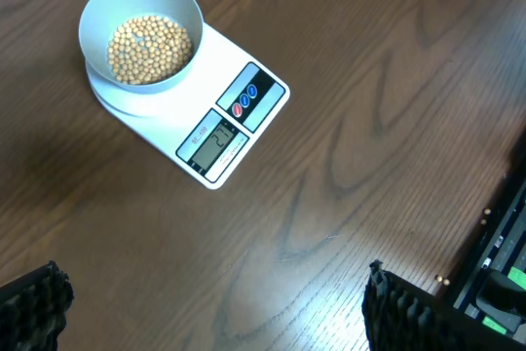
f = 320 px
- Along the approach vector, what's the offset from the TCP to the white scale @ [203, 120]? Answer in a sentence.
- The forward distance from the fingertips along the approach axis to the white scale @ [203, 120] is 274mm.
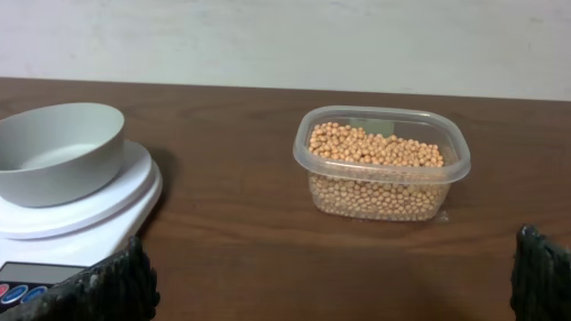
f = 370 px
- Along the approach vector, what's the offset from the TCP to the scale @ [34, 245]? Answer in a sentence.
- The forward distance from the fingertips along the approach axis to the scale @ [34, 245] is 155mm.
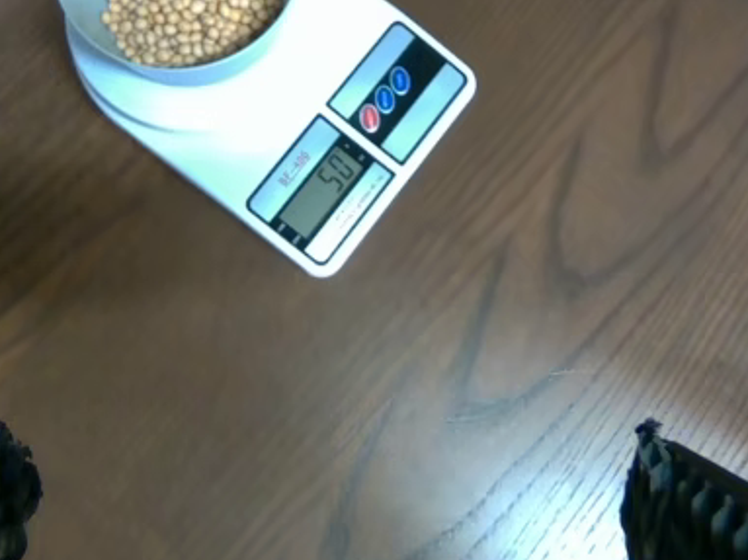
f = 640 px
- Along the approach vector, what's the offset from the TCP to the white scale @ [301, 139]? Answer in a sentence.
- The forward distance from the fingertips along the approach axis to the white scale @ [301, 139] is 274mm.
